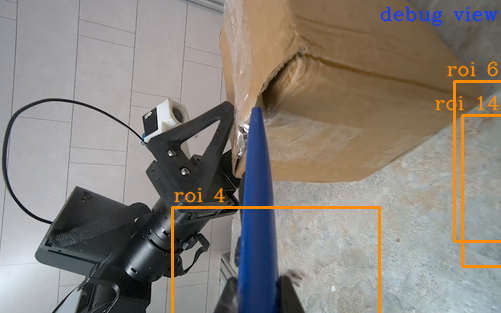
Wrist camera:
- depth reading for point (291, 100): 12 cm
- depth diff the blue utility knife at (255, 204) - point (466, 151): -10 cm
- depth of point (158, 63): 68 cm
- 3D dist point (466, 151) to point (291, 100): 16 cm
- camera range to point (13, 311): 57 cm
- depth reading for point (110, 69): 63 cm
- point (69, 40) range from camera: 60 cm
